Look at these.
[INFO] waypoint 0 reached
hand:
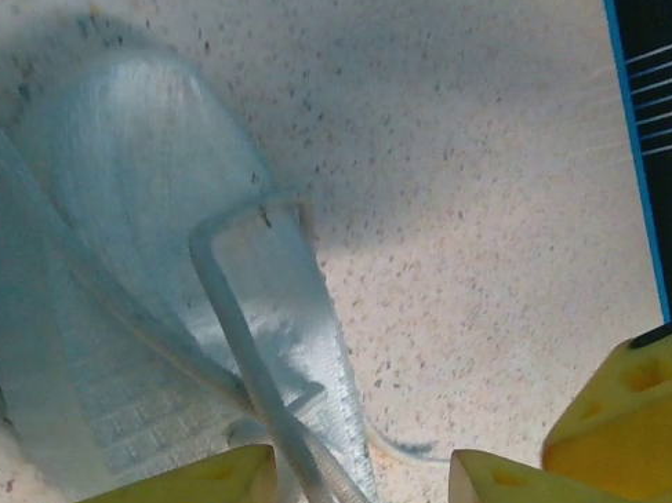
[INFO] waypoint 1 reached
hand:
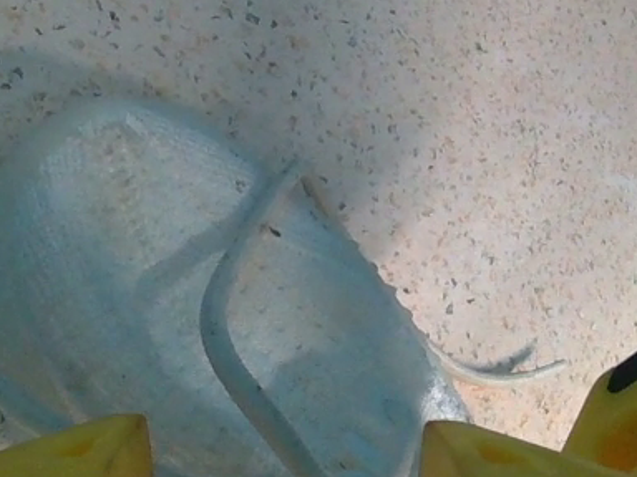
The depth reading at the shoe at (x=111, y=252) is 116 millimeters.
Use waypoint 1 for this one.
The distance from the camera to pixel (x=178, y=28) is 171 millimeters.
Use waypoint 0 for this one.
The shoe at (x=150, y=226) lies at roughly 123 millimeters from the camera.
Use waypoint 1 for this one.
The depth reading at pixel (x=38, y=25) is 146 millimeters.
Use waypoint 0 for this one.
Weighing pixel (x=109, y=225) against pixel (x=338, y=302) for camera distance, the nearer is pixel (x=109, y=225).
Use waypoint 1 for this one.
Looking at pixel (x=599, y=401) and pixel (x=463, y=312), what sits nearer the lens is pixel (x=599, y=401).
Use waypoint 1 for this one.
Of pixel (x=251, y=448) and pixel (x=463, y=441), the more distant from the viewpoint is pixel (x=251, y=448).
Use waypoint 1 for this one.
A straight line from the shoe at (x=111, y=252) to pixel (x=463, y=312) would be 141 millimeters long.
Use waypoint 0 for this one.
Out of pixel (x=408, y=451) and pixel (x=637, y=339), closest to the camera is pixel (x=637, y=339).
